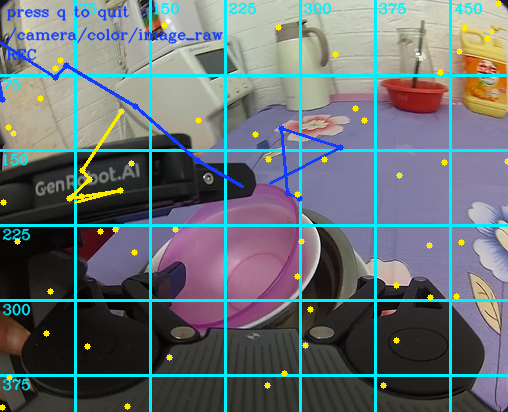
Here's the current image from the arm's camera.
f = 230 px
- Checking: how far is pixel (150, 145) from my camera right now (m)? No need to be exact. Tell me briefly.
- It's roughly 0.06 metres from the lens.
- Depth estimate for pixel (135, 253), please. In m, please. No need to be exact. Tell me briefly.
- 0.28 metres from the camera.
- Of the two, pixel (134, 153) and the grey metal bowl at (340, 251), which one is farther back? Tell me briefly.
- That's the grey metal bowl at (340, 251).
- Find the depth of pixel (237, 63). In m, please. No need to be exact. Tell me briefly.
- 0.69 metres, roughly.
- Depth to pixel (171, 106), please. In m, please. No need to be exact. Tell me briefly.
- 0.67 metres from the camera.
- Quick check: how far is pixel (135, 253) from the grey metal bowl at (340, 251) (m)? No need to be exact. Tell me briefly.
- Around 0.26 metres.
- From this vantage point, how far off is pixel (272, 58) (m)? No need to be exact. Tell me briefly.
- Estimated at 0.67 metres.
